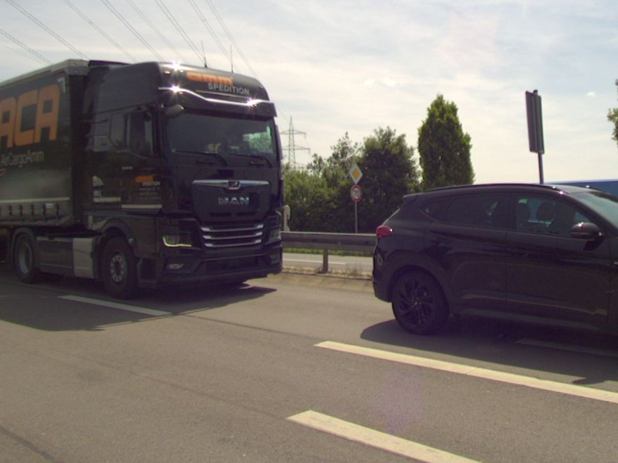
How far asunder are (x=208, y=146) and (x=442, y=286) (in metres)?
6.14

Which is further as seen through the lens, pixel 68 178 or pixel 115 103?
pixel 68 178

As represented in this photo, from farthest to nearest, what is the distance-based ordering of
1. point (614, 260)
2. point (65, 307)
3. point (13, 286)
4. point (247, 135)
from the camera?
point (13, 286), point (247, 135), point (65, 307), point (614, 260)

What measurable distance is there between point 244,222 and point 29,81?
5.39m

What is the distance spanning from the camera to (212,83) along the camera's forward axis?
34.5 feet

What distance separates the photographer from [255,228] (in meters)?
10.8

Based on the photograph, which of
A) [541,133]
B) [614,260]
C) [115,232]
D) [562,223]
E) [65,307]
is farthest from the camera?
[115,232]

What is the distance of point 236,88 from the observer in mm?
10823

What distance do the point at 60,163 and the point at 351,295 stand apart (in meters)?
5.74

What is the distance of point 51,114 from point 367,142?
4364 centimetres

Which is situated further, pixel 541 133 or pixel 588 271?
pixel 541 133

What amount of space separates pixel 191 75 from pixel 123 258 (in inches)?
119

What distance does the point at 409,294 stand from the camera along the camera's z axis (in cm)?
722

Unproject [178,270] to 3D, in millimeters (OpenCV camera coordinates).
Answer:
(-1940, 556, 9958)

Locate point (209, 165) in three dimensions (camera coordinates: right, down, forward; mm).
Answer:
(-1511, -998, 10130)

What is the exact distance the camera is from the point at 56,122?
1195cm

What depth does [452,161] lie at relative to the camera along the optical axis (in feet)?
97.7

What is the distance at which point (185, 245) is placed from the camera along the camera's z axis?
32.8ft

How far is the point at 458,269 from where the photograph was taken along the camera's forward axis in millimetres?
6828

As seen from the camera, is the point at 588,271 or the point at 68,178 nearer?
the point at 588,271

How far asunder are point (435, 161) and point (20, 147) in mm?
20562

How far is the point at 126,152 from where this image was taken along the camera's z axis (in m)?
10.3

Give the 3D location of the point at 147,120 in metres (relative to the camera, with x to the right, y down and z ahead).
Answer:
(-2.40, -1.61, 9.82)
